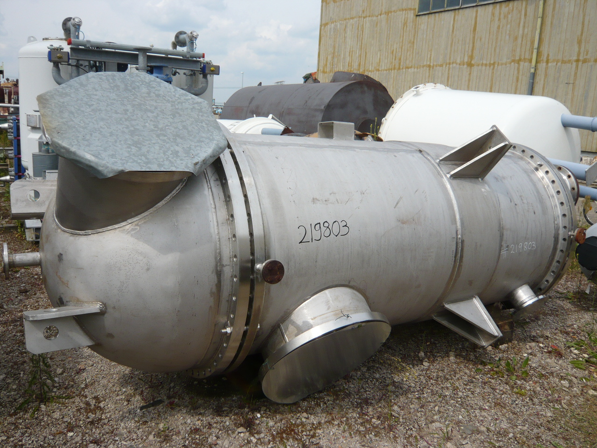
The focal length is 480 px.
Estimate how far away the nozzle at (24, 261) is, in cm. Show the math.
Opposite edges: (2, 260), (40, 260)
Actual size ≈ 17.3 cm
Apparent size = 40 − 2 = 38 px
Distance from the camera = focal length × actual size / apparent size = 480 × 17.3 / 38 = 218.5 cm
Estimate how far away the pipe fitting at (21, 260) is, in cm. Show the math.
Opposite edges: (2, 260), (40, 260)
Actual size ≈ 17.2 cm
Apparent size = 40 − 2 = 38 px
Distance from the camera = focal length × actual size / apparent size = 480 × 17.2 / 38 = 217.3 cm
